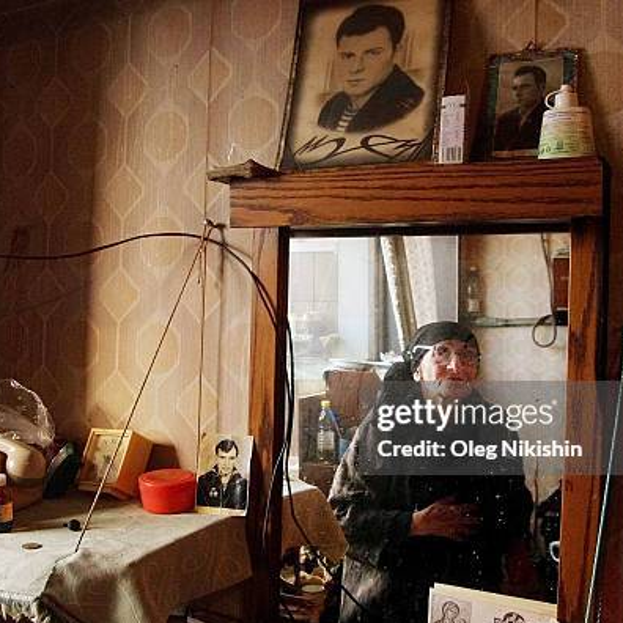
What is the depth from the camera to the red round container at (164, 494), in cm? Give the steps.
Edges: (138, 490), (196, 490)
Physical size parallel to the image plane ≈ 11.5 cm
Size in the image = 196 − 138 = 58 px
Focal length ≈ 740 px
Depth = focal length × physical size / size in the image = 740 × 11.5 / 58 = 146.7 cm
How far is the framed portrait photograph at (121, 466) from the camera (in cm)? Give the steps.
Edges: (131, 429), (117, 498)
Physical size parallel to the image plane ≈ 15.3 cm
Size in the image = √((131 − 117)² + (498 − 429)²) = 70 px
Depth = focal length × physical size / size in the image = 740 × 15.3 / 70 = 161.7 cm
